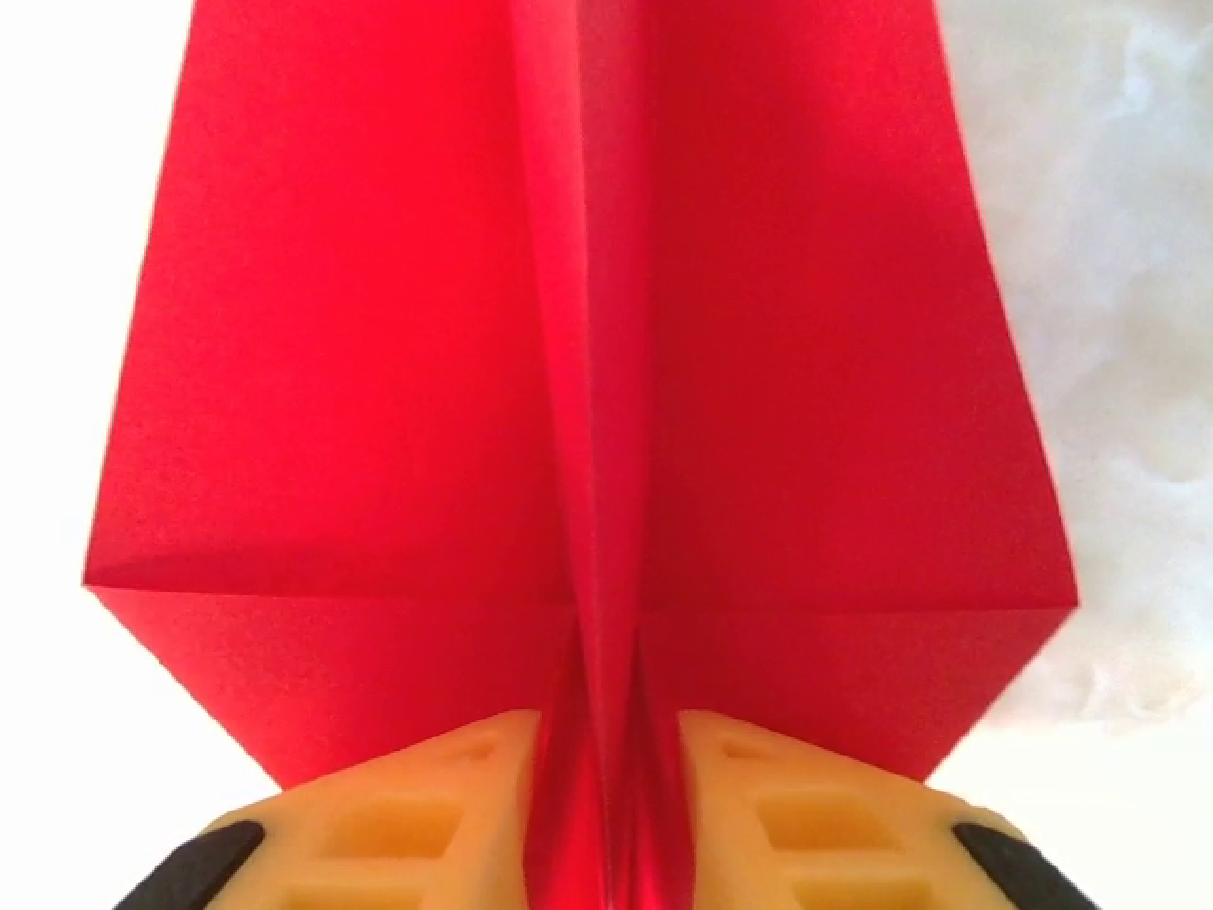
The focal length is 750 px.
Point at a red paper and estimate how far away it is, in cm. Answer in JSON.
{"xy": [571, 378], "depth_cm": 8.8}
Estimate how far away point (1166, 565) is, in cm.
10.4
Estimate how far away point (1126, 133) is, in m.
0.092
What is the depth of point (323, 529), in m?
0.091
